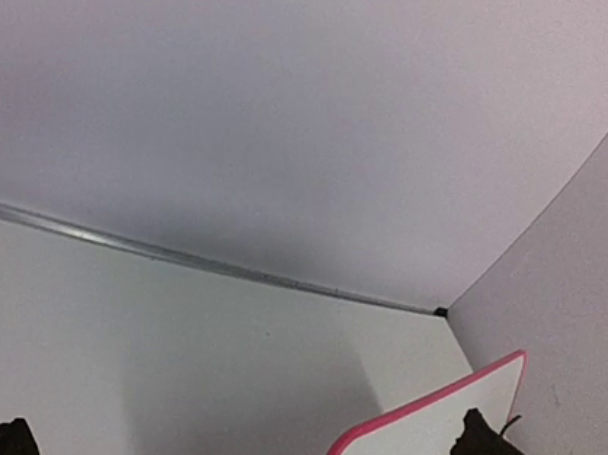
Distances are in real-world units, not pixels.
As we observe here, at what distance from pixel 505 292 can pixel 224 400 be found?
630 millimetres

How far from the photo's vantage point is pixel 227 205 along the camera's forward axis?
0.688 m

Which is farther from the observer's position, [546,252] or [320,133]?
[546,252]

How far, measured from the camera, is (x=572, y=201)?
2.808 feet

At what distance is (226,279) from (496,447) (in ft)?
2.130

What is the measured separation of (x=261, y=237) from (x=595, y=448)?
675 millimetres

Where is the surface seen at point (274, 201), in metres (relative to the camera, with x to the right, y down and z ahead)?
(-0.043, -0.037, 0.706)

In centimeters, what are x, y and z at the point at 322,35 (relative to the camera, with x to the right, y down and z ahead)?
(2.5, -22.5, 55.3)

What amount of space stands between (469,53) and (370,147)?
19.3 centimetres

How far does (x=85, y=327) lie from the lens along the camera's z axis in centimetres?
51.2

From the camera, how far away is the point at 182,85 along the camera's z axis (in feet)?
1.799

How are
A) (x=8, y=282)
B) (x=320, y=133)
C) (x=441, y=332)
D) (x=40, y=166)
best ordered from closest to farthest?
(x=8, y=282)
(x=40, y=166)
(x=320, y=133)
(x=441, y=332)

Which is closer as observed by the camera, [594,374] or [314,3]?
[314,3]

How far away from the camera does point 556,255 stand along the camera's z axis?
2.825 feet

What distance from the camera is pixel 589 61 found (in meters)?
0.687

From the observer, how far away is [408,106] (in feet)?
2.153

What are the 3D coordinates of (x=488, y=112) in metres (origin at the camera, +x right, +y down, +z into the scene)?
(0.280, -0.169, 0.702)

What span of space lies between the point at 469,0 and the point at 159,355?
0.581 metres

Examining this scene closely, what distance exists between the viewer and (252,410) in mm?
565

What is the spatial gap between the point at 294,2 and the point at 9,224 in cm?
44.3

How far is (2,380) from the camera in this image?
405 mm

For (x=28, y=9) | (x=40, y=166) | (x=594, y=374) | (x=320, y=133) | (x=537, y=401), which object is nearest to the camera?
(x=28, y=9)

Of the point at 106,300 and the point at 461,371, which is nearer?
the point at 106,300
